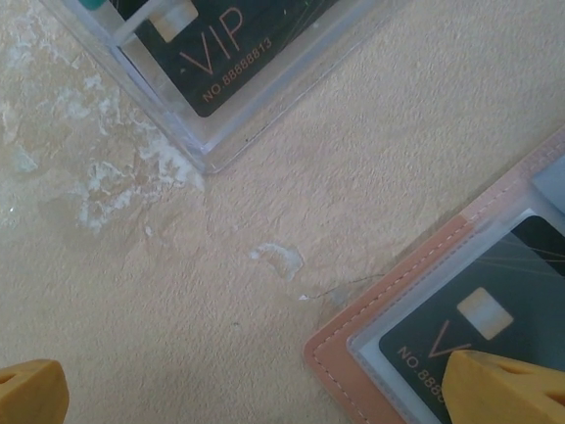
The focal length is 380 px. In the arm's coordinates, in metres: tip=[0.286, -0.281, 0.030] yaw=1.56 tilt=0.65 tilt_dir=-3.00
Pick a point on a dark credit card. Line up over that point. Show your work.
Dark credit card: at (526, 279)
Where the gripper would land: (256, 363)
Gap right in the image ≈ 0.071 m
Gap up in the image ≈ 0.023 m
Image right, in the arm's axes = (cos(yaw), sin(yaw)) = (cos(1.56), sin(1.56)) = (0.011, 1.000)
Image up, in the arm's axes = (-sin(yaw), cos(yaw)) = (-1.000, 0.011)
Move = gap right × image right + gap up × image up = 0.071 × (0.011, 1.000) + 0.023 × (-1.000, 0.011) = (-0.022, 0.071) m
New position = tip + move = (0.286, -0.281) + (-0.022, 0.071) = (0.264, -0.210) m
Length of the move = √((-0.022)² + 0.071²) = 0.074 m
Lined up to begin with (within 0.02 m)? 0.074 ≥ 0.02, so no
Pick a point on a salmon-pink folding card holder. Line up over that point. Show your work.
Salmon-pink folding card holder: at (345, 367)
Where the gripper would land: (256, 363)
Gap right in the image ≈ 0.024 m
Gap up in the image ≈ -0.001 m
Image right, in the arm's axes = (cos(yaw), sin(yaw)) = (cos(1.56), sin(1.56)) = (0.011, 1.000)
Image up, in the arm's axes = (-sin(yaw), cos(yaw)) = (-1.000, 0.011)
Move = gap right × image right + gap up × image up = 0.024 × (0.011, 1.000) + (-0.001) × (-1.000, 0.011) = (0.001, 0.024) m
New position = tip + move = (0.286, -0.281) + (0.001, 0.024) = (0.287, -0.257) m
Length of the move = √(0.001² + 0.024²) = 0.024 m
Lined up to begin with (within 0.02 m)? 0.024 ≥ 0.02, so no
